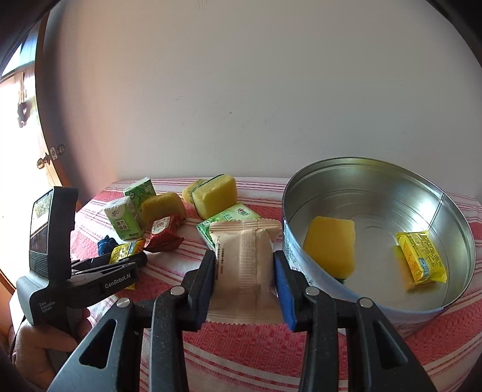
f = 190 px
Prompt: Please compare the yellow sponge @ (330, 246) and the spot at (387, 174) and say which is nearer to the camera. Answer in JSON.
Response: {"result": "yellow sponge @ (330, 246)"}

Prompt: Quick one: depth of the spot at (363, 167) (mm)? Answer in JSON.
Response: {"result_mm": 258}

Prompt: depth of the beige wafer packet @ (245, 266)
In mm, please. Answer in JSON.
Response: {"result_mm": 106}

